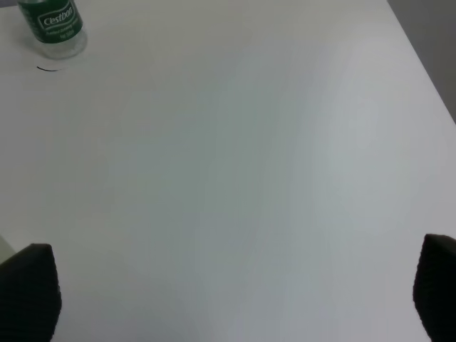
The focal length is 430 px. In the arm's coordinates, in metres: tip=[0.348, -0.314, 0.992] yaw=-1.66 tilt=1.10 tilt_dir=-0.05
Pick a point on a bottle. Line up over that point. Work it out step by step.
Bottle: pixel (50, 25)
Going straight down, the gripper lands: below the image
Offset right in the image ≈ -0.187 m
Offset up in the image ≈ 0.357 m
Image right, in the arm's axes = (cos(yaw), sin(yaw)) = (cos(-1.66), sin(-1.66)) = (-0.089, -0.996)
Image up, in the arm's axes = (-sin(yaw), cos(yaw)) = (0.996, -0.089)
Move = offset right * image right + offset up * image up = -0.187 * (-0.089, -0.996) + 0.357 * (0.996, -0.089) = (0.372, 0.154) m
Goal = tip + move = (0.348, -0.314) + (0.372, 0.154) = (0.720, -0.160) m
Length of the move = sqrt(0.372^2 + 0.154^2) = 0.403 m
Lined up before moving (within 0.02 m)? 0.403 >= 0.02, so no
